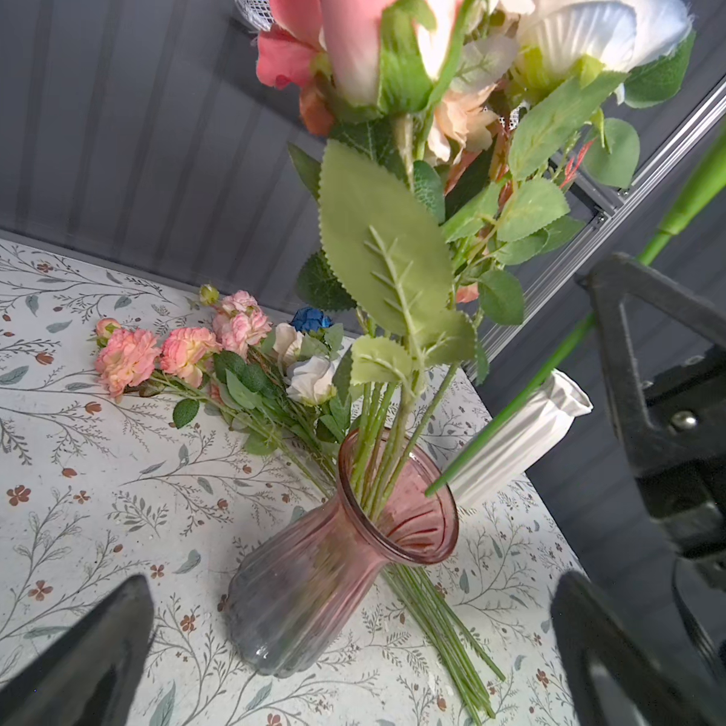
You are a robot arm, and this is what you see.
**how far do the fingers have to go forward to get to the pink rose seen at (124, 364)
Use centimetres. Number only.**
31.9

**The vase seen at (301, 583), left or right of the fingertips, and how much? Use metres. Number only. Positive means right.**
-0.035

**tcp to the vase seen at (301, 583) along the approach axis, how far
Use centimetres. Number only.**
13.9

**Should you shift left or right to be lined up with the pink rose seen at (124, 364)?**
left

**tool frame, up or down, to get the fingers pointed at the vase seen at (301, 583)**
down

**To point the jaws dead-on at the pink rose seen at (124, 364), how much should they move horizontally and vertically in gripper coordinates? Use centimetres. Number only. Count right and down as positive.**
-23.2, 10.1

